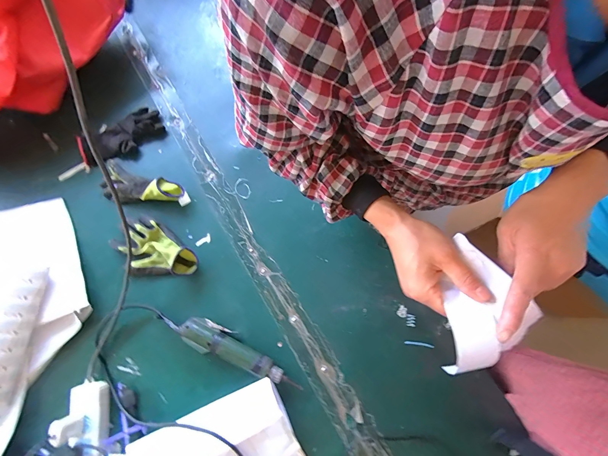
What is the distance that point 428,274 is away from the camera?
305 millimetres

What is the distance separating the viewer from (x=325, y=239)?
0.644 m

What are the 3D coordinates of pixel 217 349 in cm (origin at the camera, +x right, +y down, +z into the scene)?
(-16.1, 22.4, 55.2)

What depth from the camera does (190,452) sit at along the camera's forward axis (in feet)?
1.699

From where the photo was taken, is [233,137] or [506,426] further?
[233,137]

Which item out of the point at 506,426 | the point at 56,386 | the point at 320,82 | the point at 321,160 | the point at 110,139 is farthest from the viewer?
the point at 110,139

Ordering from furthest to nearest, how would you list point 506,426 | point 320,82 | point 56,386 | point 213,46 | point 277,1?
point 213,46
point 56,386
point 506,426
point 320,82
point 277,1

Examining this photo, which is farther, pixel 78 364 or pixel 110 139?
pixel 110 139

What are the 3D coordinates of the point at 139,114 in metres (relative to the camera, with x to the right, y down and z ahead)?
(-0.397, -0.274, 0.718)

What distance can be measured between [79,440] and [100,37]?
852 millimetres

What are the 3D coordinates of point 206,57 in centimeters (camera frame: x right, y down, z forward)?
(-26.1, -45.5, 79.5)

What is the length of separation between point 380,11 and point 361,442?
0.638 meters

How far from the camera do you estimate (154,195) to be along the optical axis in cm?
64.4

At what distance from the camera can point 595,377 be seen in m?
0.430

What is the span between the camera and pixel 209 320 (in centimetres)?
58.8

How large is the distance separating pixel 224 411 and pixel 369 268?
38.1 cm

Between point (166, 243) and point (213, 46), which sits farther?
point (213, 46)

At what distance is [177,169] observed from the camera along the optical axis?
27.36 inches

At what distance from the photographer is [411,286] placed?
1.025ft

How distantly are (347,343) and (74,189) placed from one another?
705 millimetres

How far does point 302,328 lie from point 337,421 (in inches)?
6.93

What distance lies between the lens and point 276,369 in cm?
55.1

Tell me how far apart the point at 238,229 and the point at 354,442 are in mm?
469
